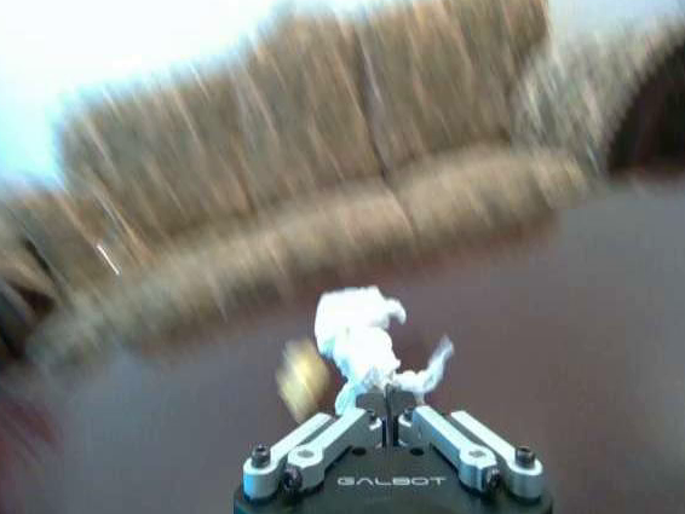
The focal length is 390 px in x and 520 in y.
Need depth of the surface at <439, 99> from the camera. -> The surface at <439, 99> sits about 1.525 m away.
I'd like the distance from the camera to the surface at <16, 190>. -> That's 1.193 m.
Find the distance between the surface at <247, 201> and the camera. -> Approximately 1.592 m.
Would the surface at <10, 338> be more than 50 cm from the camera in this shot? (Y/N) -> Y
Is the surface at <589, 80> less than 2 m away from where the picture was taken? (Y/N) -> Y
